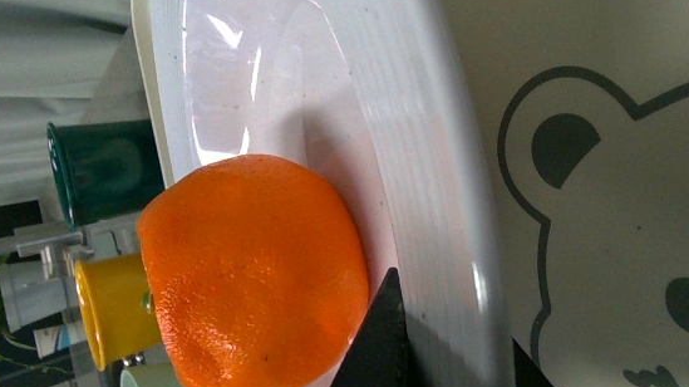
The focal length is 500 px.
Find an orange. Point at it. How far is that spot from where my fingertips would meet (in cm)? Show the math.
Where the fingertips would meet: at (407, 281), depth ≈ 10.0 cm
Orange: at (255, 260), depth ≈ 12.3 cm
Forward = object depth - fingertip depth = 12.3 - 10.0 = 2.3 cm
Right of the fingertips ≈ -3.6 cm
Down from the fingertips ≈ 0.0 cm
Distance = √(forward² + right² + down²) = √(2.3² + (-3.6)² + 0.0²) = 4.3 cm
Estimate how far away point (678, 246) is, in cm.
9.0
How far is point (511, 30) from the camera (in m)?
0.109
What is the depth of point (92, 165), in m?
0.324
